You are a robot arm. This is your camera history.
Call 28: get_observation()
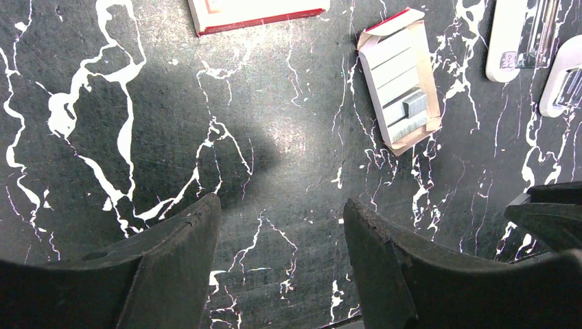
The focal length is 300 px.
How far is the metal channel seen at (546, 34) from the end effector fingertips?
approx. 253 millimeters
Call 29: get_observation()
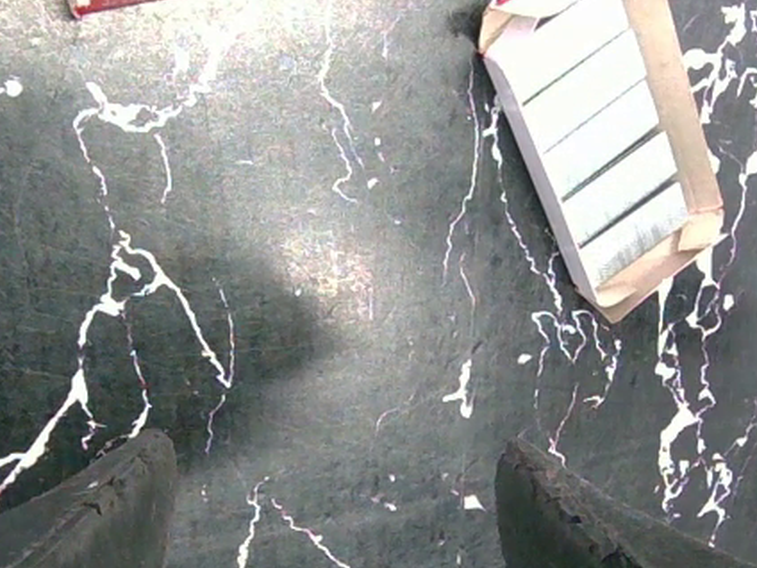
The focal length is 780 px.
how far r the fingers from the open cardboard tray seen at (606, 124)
approx. 106 millimeters
